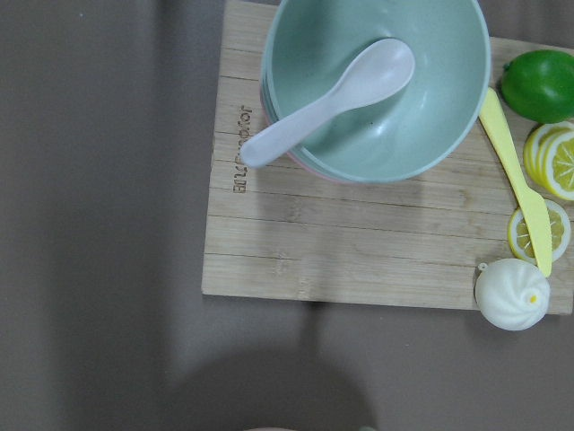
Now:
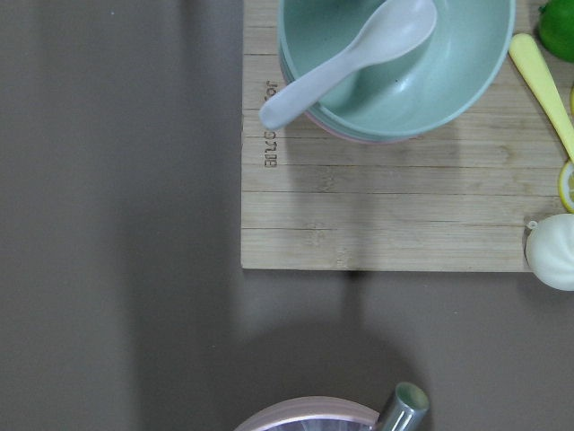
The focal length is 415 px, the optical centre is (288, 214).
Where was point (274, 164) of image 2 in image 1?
[243, 190]
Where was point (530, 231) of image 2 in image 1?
[480, 272]
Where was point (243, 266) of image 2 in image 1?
[203, 291]
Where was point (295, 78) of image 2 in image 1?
[278, 117]
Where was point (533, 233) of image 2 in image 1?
[482, 275]
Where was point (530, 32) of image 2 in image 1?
[493, 86]
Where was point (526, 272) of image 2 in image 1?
[474, 310]
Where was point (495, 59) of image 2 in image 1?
[468, 118]
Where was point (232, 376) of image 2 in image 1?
[183, 404]
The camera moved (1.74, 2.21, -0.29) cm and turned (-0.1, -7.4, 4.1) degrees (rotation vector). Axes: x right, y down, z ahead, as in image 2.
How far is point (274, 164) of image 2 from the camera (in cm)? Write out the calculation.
Same point in image 1: (243, 190)
Lens distortion: small
Without the rotation = (243, 190) rotated by (0.1, 7.4, -4.1) degrees = (295, 191)
Shift in y = 191 − 164 = 27 px
Pixels from centre = 191 − 214 = -23 px
Depth = (focal length × move down − pixels from centre × move ahead) ÷ shift = (415 × 2.21 − (-23) × (-0.29)) ÷ 27 = (917.15 − 6.67) ÷ 27 = 910.48 ÷ 27 = 33.7 cm
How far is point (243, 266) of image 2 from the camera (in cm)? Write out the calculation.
Same point in image 1: (203, 291)
Lens distortion: small
Without the rotation = (203, 291) rotated by (0.1, 7.4, -4.1) degrees = (263, 293)
Shift in y = 293 − 266 = 27 px
Pixels from centre = 293 − 214 = 79 px
Depth = (focal length × move down − pixels from centre × move ahead) ÷ shift = (415 × 2.21 − 79 × (-0.29)) ÷ 27 = (917.15 − (-22.91)) ÷ 27 = 940.06 ÷ 27 = 34.8 cm
